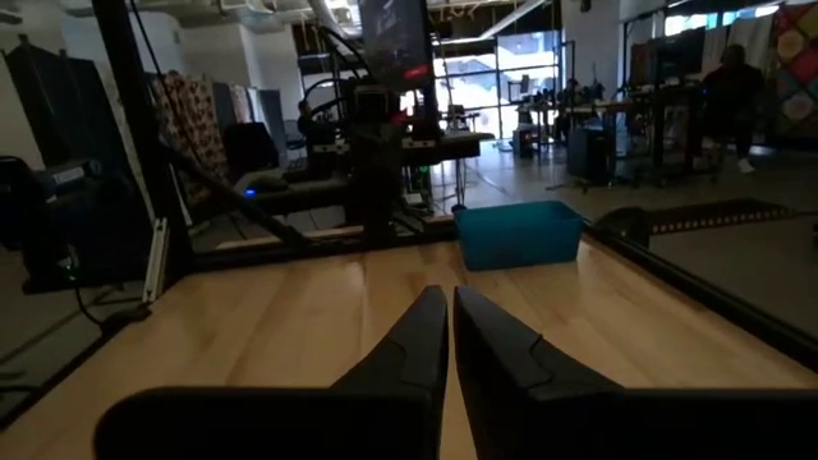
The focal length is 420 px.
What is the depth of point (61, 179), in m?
0.76
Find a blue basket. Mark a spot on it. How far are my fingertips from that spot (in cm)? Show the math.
Where the fingertips would meet: at (452, 303), depth ~ 10.9 cm
Blue basket: at (518, 235), depth ~ 60.6 cm
Forward = object depth - fingertip depth = 60.6 - 10.9 = 49.7 cm
Right of the fingertips ~ 14.4 cm
Down from the fingertips ~ -1.4 cm
Distance = sqrt(forward**2 + right**2 + down**2) = sqrt(49.7**2 + 14.4**2 + (-1.4)**2) = 51.8 cm
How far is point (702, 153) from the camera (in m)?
4.30
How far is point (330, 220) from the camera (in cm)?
100.6
